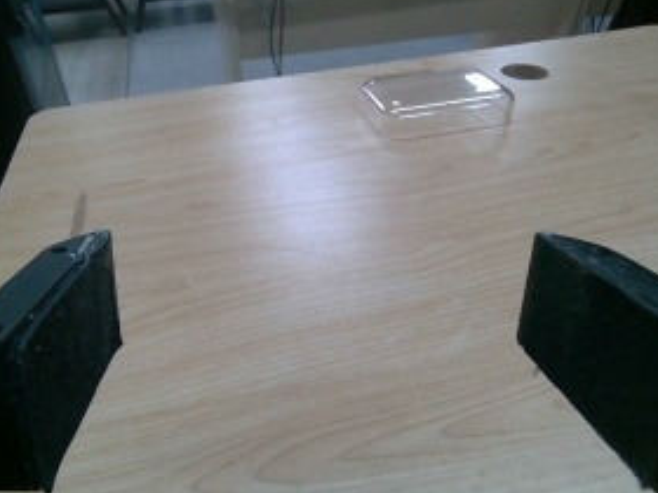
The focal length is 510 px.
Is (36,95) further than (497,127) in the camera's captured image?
Yes

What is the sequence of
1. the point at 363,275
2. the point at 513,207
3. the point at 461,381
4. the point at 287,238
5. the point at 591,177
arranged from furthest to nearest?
the point at 591,177 > the point at 513,207 > the point at 287,238 > the point at 363,275 > the point at 461,381

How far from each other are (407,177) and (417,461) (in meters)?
0.24

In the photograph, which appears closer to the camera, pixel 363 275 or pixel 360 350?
pixel 360 350

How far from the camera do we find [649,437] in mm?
78

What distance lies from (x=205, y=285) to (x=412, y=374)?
14.0cm

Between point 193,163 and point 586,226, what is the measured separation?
12.28 inches

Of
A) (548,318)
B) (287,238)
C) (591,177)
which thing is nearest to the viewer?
(548,318)

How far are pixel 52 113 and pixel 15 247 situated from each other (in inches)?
10.06

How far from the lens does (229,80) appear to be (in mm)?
1595

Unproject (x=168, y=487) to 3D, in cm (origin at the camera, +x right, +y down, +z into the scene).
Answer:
(-7.2, 10.9, 22.1)

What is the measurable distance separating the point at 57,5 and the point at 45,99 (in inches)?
66.65

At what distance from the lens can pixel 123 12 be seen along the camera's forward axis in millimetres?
3159

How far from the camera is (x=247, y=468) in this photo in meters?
0.23

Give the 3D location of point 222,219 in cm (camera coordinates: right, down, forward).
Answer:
(-8.1, -2.0, 38.0)

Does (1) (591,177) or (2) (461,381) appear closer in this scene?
(2) (461,381)

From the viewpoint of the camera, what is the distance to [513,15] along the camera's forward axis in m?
1.59

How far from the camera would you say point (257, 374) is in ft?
0.89

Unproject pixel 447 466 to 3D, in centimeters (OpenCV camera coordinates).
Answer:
(5.2, 9.8, 23.3)

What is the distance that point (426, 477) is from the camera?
0.748ft

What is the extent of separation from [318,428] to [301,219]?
0.564ft

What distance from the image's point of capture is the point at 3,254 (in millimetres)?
346

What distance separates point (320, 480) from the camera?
8.89 inches
